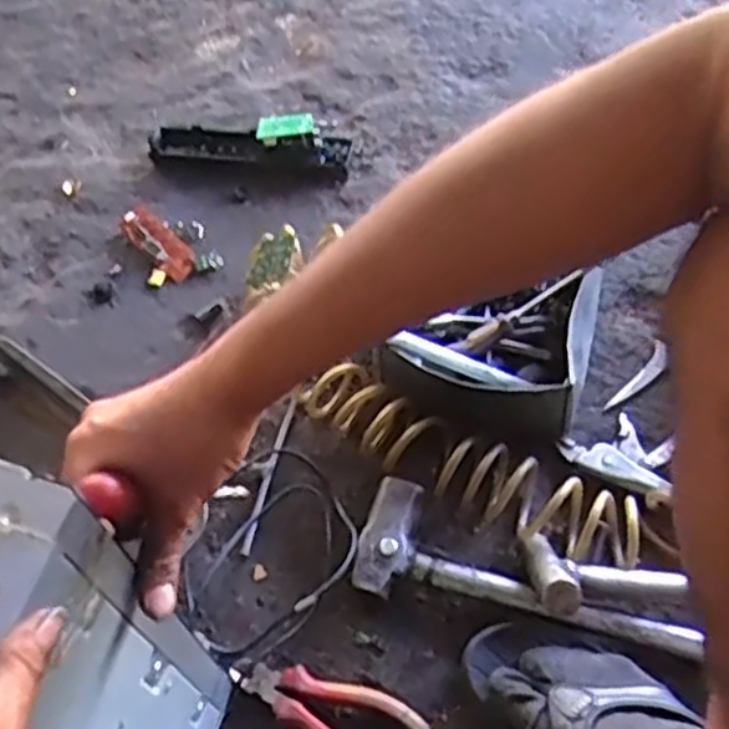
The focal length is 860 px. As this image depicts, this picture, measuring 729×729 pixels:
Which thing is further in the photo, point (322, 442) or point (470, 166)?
point (322, 442)

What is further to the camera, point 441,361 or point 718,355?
point 441,361

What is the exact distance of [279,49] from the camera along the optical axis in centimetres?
121.2

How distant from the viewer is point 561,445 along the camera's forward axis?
2.761ft

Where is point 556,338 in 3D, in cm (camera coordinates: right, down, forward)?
(19.2, -2.6, 86.0)

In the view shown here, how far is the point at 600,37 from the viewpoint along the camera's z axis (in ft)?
3.867

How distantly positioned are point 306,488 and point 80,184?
0.530 meters

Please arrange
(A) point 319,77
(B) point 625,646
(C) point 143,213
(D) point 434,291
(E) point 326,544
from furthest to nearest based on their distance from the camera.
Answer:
(A) point 319,77, (C) point 143,213, (E) point 326,544, (B) point 625,646, (D) point 434,291

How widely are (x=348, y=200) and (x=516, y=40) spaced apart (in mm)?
365

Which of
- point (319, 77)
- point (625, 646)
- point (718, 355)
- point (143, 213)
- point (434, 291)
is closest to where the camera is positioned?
point (718, 355)

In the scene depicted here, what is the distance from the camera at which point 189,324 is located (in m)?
0.966

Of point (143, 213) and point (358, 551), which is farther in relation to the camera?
point (143, 213)

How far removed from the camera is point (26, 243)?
1.056 meters

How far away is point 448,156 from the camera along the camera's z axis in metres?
0.384

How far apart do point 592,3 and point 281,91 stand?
465 millimetres

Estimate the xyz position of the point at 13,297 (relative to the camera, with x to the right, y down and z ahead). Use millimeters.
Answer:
(-413, -79, 1017)

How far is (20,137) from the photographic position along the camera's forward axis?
1.156 m

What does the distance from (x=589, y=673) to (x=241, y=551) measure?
0.323 meters

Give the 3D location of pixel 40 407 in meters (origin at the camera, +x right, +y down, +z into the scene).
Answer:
(-0.339, 0.044, 0.913)

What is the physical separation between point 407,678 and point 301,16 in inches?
36.65

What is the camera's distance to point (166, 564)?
0.482 m

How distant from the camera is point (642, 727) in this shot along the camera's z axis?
25.28 inches

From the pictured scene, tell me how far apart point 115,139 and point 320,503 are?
61.2cm
